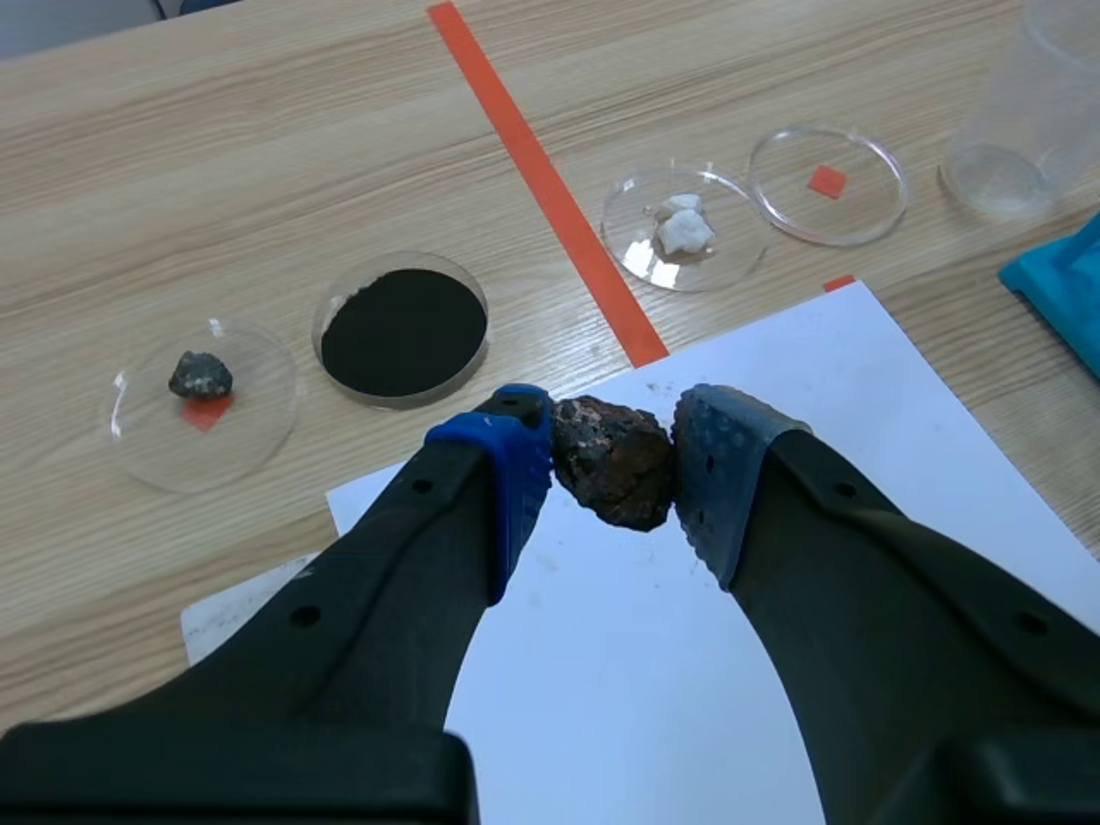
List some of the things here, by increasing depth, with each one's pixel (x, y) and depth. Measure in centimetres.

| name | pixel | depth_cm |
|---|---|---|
| white paper sheet | [612, 679] | 26.9 |
| dark gray rock | [196, 375] | 31.2 |
| petri dish | [160, 439] | 31.6 |
| clear plastic cup | [1033, 134] | 33.9 |
| black powder | [411, 330] | 34.0 |
| white rock | [686, 231] | 35.9 |
| white rock | [674, 203] | 36.9 |
| petri dish | [628, 226] | 37.6 |
| petri dish | [818, 184] | 39.3 |

